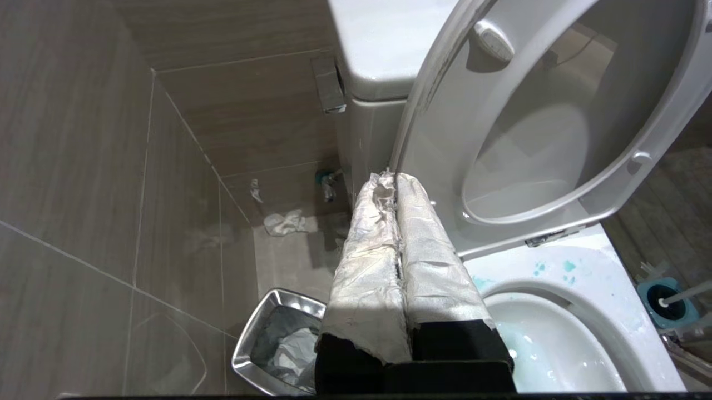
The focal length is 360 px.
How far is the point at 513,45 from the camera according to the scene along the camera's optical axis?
0.285 meters

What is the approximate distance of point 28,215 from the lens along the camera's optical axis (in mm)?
276

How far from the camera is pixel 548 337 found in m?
0.645

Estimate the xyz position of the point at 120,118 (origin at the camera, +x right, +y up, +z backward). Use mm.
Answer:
(-303, 111, -453)

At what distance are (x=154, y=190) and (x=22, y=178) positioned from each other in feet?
0.779

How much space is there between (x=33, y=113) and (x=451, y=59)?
14.00 inches

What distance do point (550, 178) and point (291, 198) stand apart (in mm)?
692

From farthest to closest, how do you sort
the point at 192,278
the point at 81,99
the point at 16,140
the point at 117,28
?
the point at 192,278, the point at 117,28, the point at 81,99, the point at 16,140

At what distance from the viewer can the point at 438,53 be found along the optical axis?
0.291 metres

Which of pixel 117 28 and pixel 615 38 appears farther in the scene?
pixel 117 28

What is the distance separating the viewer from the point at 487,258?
587 millimetres

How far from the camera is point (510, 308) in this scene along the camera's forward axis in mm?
657

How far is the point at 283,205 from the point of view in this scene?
40.86 inches

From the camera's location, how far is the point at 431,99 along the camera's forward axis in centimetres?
31.7

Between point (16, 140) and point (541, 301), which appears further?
point (541, 301)

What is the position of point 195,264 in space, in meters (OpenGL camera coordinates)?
(-0.283, -0.104, -0.623)

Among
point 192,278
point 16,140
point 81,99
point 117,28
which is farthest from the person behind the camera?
point 192,278

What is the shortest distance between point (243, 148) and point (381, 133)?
48.0 centimetres

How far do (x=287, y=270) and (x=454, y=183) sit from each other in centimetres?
75.6

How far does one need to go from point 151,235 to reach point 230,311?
13.22 inches

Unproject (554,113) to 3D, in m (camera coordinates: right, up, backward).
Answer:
(0.217, 0.102, -0.395)

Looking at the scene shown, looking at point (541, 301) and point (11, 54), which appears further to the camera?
point (541, 301)

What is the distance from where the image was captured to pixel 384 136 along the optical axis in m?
0.415
